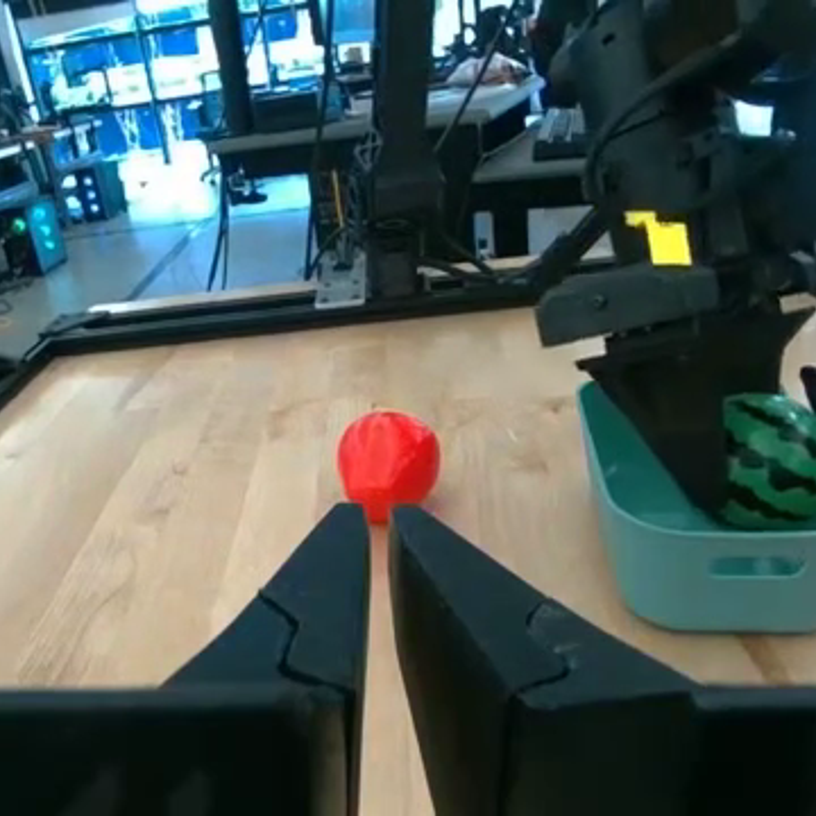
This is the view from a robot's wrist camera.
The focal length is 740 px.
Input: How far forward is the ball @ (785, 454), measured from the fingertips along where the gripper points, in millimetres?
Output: 171 millimetres
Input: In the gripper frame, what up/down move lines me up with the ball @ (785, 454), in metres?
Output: 0.058 metres down
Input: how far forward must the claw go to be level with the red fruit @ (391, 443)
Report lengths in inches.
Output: 11.3 inches
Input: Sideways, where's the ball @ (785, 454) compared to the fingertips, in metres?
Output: 0.177 metres right
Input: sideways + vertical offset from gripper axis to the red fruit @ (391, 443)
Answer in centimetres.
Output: 3.2 centimetres right, 10.1 centimetres down
